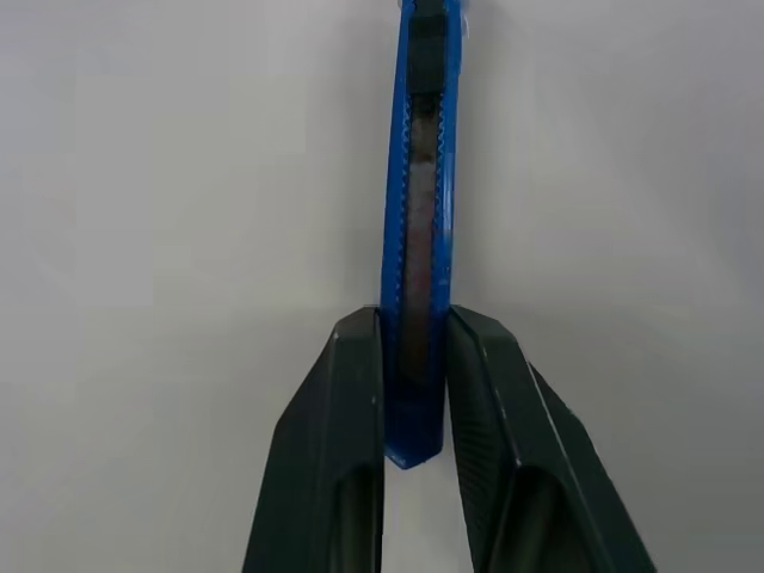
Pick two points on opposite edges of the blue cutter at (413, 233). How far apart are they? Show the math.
Physical size ≈ 1.3 cm
Endpoints: (384, 232), (451, 235)
Size in pixels = √((451 - 384)² + (235 - 232)²) = 67 px
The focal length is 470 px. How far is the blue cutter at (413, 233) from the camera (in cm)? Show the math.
Depth = focal length × physical size / size in pixels = 470 × 1.3 / 67 = 9.1 cm
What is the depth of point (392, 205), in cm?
9.4
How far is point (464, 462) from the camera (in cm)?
7.5
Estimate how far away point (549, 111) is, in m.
0.114
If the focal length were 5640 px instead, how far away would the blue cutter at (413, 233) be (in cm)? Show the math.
Depth = focal length × physical size / size in pixels = 5640 × 1.3 / 67 = 109.4 cm
